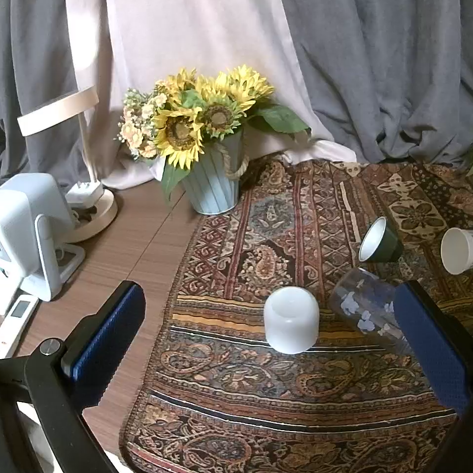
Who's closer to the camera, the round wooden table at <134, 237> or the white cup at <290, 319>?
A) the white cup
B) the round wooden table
A
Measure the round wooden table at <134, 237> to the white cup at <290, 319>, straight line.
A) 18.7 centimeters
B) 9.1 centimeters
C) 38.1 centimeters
C
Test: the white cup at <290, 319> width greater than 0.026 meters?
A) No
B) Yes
B
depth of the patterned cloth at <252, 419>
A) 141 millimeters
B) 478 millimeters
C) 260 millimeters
C
